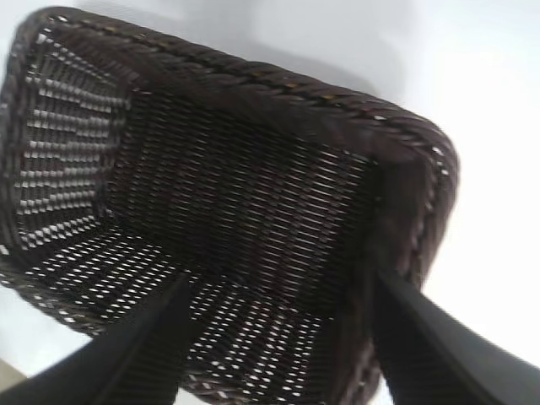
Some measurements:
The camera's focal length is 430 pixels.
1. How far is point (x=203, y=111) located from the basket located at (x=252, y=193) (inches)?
It comes to 3.0 in.
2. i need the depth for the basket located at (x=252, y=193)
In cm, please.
The camera is 33.0 cm from the basket located at (x=252, y=193).
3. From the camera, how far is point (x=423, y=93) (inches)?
Approximately 12.5 in.
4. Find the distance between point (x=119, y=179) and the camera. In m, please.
0.353 m from the camera.
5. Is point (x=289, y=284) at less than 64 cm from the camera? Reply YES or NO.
YES
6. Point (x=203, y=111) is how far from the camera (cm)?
Depth: 33.9 cm.
